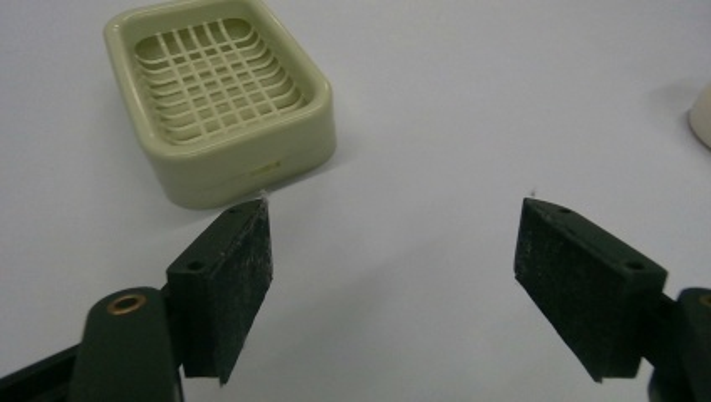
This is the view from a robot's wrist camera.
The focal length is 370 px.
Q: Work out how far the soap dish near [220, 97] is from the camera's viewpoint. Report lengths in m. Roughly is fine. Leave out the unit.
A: 0.19
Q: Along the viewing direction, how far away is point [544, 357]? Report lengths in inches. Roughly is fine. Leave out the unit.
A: 5
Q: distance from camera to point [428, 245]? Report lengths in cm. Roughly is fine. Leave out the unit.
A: 16
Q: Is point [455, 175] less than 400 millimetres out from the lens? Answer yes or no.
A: yes
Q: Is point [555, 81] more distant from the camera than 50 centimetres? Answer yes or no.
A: no
